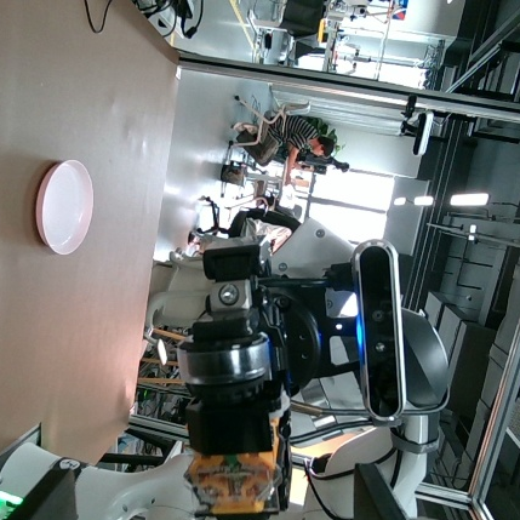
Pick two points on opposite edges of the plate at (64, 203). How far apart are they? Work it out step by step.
Actual span ~ 18.2 cm
Opposite edges: (64, 161), (64, 253)
Span in the image = 253 - 161 = 92 px
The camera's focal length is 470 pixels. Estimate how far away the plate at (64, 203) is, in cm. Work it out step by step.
Distance = focal length * actual span / span in the image = 470 * 18.2 / 92 = 93.0 cm
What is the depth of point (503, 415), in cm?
138.5
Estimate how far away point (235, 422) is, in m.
0.23
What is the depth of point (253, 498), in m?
0.23
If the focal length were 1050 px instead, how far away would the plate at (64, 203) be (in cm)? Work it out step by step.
Distance = focal length * actual span / span in the image = 1050 * 18.2 / 92 = 207.7 cm
